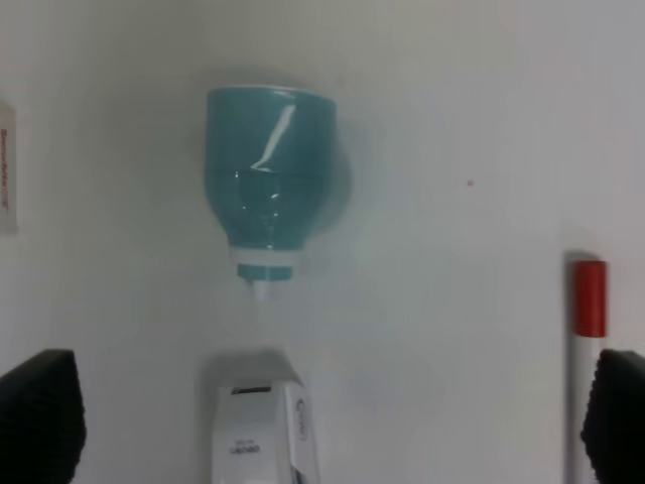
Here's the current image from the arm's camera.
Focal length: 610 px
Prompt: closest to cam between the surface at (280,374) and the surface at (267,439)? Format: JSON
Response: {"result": "surface at (267,439)"}

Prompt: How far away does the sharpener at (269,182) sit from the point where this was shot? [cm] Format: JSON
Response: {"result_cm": 26}

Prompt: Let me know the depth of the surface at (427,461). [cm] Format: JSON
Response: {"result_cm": 33}

